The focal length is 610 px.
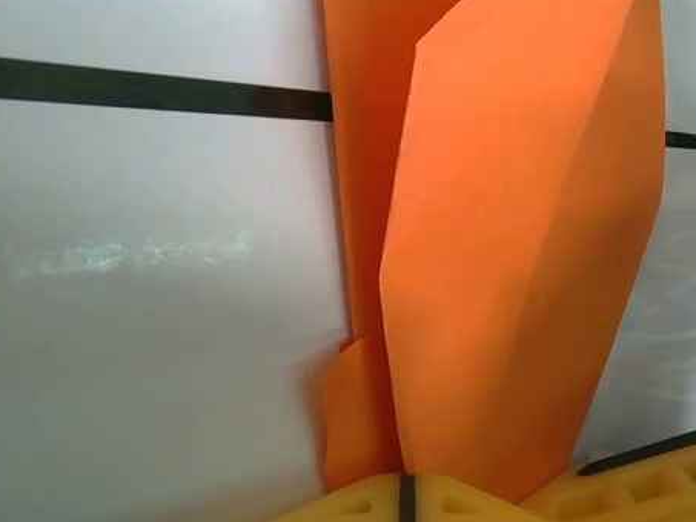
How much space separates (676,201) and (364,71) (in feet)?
0.342

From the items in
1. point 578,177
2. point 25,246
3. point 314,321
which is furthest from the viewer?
point 578,177

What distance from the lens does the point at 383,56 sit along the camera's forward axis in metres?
0.089

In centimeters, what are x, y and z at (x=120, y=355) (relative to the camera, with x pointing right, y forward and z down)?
(-2.5, 7.0, 1.1)

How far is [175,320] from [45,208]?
19mm

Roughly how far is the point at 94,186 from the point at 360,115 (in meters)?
0.037

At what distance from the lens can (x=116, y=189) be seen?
69 millimetres

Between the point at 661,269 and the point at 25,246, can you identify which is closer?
the point at 25,246

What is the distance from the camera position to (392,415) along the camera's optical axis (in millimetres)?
92

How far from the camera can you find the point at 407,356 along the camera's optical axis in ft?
0.298

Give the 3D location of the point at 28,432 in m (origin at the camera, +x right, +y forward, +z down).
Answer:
(-0.033, 0.065, 0.018)

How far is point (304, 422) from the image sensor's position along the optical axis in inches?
3.35

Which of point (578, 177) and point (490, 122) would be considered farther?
point (578, 177)

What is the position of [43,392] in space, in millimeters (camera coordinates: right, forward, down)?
(-32, 65, 14)

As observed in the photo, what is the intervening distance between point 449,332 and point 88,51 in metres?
0.062

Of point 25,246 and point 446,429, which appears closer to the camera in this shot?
point 25,246

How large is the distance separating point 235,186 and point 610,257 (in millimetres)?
86

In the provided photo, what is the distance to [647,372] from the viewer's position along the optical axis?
14.5cm

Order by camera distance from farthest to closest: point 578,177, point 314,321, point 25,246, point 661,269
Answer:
point 661,269
point 578,177
point 314,321
point 25,246

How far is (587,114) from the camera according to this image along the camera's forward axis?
117 mm

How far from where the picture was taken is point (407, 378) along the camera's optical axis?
0.091 metres

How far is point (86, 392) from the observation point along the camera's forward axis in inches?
2.68

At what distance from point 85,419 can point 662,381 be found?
0.138 meters
